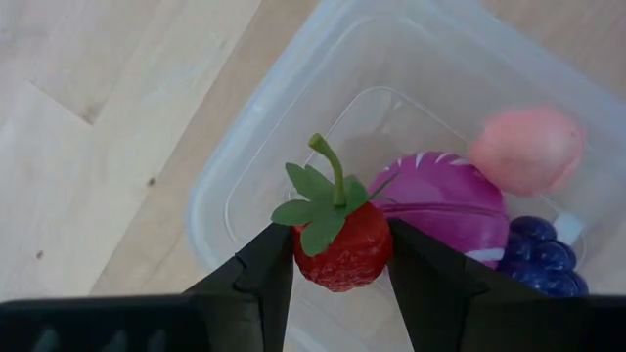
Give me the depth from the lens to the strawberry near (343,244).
8.6cm
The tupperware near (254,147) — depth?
16.0cm
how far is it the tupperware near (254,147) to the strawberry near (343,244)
9.0cm
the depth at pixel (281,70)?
15.6cm
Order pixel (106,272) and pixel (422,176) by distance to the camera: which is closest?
pixel (422,176)
